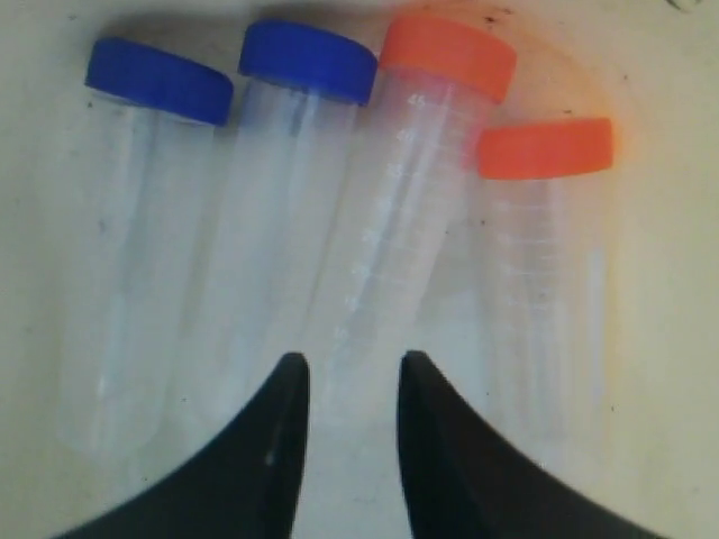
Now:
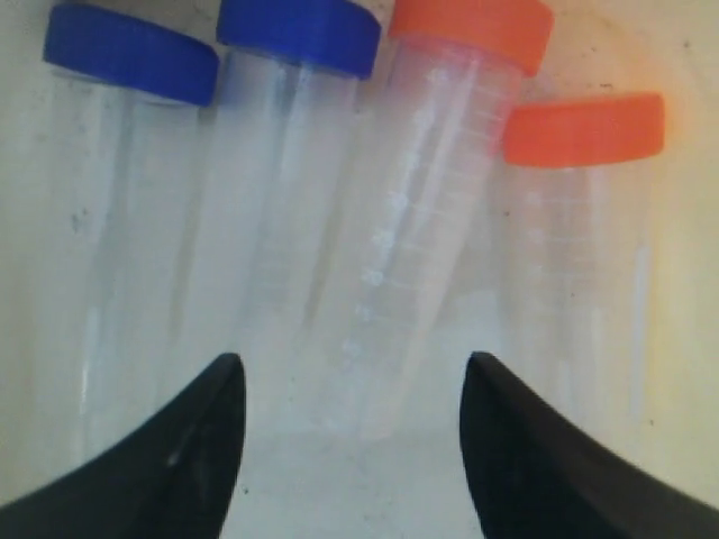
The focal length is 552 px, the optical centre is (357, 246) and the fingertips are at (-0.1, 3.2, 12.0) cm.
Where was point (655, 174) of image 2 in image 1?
[607, 185]
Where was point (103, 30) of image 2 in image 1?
[139, 62]
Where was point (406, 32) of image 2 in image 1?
[392, 64]
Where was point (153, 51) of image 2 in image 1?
[181, 79]
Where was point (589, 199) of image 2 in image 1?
[551, 207]
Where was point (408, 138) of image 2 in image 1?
[393, 152]
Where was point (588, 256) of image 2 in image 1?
[551, 257]
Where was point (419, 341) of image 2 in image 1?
[403, 330]
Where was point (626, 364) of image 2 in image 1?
[587, 355]
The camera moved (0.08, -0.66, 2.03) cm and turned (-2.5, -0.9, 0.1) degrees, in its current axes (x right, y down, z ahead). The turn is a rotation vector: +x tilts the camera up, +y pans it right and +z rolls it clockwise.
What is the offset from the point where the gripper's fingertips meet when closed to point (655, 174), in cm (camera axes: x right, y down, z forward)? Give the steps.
Match in image 1: (607, 185)
Lens distortion: small
Without the rotation = (607, 185) rotated by (2.5, 0.9, -0.1) degrees = (619, 159)
Disparity in x = 619 − 655 = -36 px
Pixels from centre = 619 − 357 = 262 px
Depth = (focal length × move right − pixels from centre × move ahead) / disparity = (552 × 0.08 − 262 × 2.03) / (-36) = (44.16 − 531.86) / (-36) = -487.7 / (-36) = 13.5 cm
Right of the camera = (x − centre x) × depth / focal length = (655 − 357) × 13.5 / 552 = 7.3 cm
Down from the camera = (y − centre y) × depth / focal length = (174 − 246) × 13.5 / 552 = -1.8 cm
From the fingertips = (right, down, depth) − fingertips = (7.3, -1.8, 13.5) − (-0.1, 3.2, 12.0) = (7.4, -5.0, 1.5) cm
Would the fingertips close on that exact spot? no
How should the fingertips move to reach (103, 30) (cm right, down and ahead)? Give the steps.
Match in image 1: (139, 62)
Lens distortion: small
Without the rotation = (139, 62) rotated by (2.5, 0.9, -0.1) degrees = (145, 36)
Disparity in x = 145 − 103 = 42 px
Pixels from centre = 145 − 357 = -212 px
Depth = (focal length × move right − pixels from centre × move ahead) / disparity = (552 × 0.08 − (-212) × 2.03) / 42 = (44.16 − (-430.36)) / 42 = 474.52 / 42 = 11.3 cm
Right of the camera = (x − centre x) × depth / focal length = (103 − 357) × 11.3 / 552 = -5.2 cm
Down from the camera = (y − centre y) × depth / focal length = (30 − 246) × 11.3 / 552 = -4.4 cm
From the fingertips = (right, down, depth) − fingertips = (-5.2, -4.4, 11.3) − (-0.1, 3.2, 12.0) = (-5.1, -7.6, -0.7) cm
Would the fingertips close on that exact spot? no
